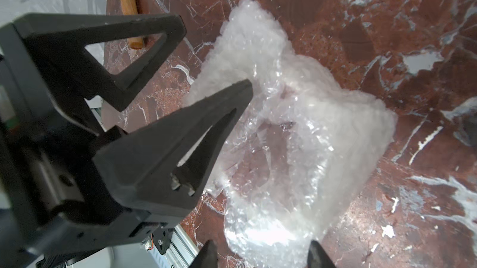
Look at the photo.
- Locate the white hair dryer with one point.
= no white hair dryer in this image
